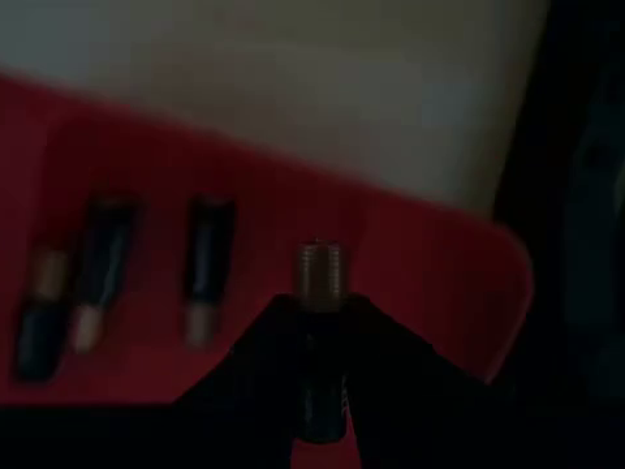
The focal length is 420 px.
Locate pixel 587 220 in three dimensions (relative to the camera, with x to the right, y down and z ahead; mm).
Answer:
(81, -4, 129)

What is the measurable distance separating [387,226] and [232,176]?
0.183 ft

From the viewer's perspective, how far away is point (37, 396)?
0.148 m

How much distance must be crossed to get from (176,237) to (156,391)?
63mm

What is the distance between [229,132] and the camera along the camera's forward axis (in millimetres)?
130

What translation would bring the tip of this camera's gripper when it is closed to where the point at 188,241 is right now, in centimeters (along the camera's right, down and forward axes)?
(-4.1, -1.7, 1.9)

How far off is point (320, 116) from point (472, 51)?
5.1 centimetres

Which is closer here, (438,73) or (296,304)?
(296,304)

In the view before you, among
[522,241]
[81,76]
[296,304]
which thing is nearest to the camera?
[296,304]

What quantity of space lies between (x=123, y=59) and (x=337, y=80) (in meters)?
0.064

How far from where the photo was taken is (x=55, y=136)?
0.120 m

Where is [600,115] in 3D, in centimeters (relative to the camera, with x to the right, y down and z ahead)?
(8.3, -3.4, 12.8)

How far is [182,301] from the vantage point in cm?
14.5

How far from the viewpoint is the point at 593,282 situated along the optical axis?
5.04 inches

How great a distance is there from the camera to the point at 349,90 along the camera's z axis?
133 millimetres

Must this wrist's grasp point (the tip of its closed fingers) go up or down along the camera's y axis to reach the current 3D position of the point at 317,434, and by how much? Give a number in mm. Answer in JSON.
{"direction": "down", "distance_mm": 27}

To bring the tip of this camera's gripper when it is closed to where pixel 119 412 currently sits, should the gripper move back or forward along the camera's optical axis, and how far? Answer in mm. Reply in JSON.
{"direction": "back", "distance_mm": 76}

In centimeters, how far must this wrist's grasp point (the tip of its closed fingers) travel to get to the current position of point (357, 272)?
4.4

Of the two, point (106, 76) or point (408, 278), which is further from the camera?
point (408, 278)

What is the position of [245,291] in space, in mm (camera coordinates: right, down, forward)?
(-24, 20, 147)

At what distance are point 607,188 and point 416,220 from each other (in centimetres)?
5.5

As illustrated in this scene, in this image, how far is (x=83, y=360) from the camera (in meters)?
0.146

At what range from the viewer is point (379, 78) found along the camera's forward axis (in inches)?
5.24

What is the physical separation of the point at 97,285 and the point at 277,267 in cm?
5.8

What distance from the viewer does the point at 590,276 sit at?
0.420 ft

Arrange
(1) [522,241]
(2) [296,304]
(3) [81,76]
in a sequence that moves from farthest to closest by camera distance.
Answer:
(1) [522,241]
(3) [81,76]
(2) [296,304]
